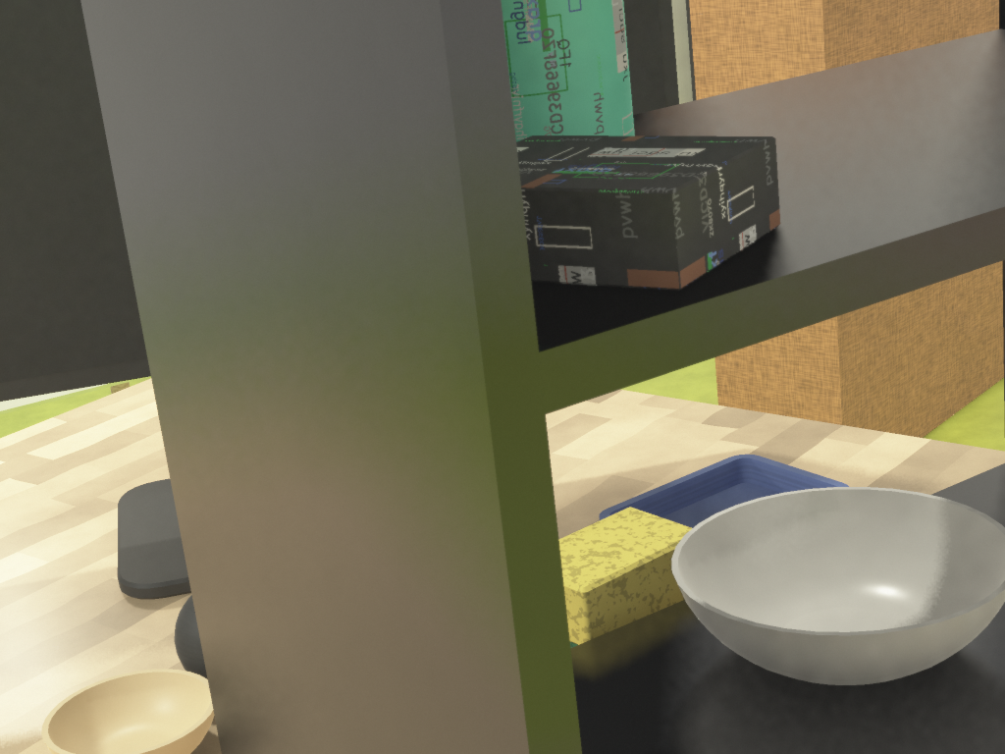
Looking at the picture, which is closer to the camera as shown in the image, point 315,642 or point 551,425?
point 315,642

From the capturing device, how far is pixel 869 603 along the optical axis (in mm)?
804

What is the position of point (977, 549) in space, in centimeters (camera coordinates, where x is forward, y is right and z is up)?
(78.1, 22.4, -8.1)

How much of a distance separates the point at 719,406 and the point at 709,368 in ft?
6.615

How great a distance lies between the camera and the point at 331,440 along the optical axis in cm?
52.3

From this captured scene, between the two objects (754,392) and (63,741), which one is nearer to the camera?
(63,741)

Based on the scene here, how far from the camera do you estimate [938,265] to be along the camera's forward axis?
0.517m

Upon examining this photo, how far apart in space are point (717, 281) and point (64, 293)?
57.8cm

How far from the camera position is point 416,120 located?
42.4 cm

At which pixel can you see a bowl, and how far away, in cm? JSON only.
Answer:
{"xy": [844, 581], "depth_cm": 81.7}

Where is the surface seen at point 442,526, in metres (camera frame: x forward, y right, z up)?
(0.473, -0.017, -0.043)

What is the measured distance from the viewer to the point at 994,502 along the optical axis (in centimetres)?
90.8

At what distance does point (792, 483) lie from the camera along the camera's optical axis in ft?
3.208

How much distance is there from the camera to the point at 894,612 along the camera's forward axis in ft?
2.601

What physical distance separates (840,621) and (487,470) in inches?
15.60

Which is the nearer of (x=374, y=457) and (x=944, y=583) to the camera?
(x=374, y=457)

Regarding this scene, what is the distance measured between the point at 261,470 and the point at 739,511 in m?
0.318

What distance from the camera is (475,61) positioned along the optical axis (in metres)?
0.408
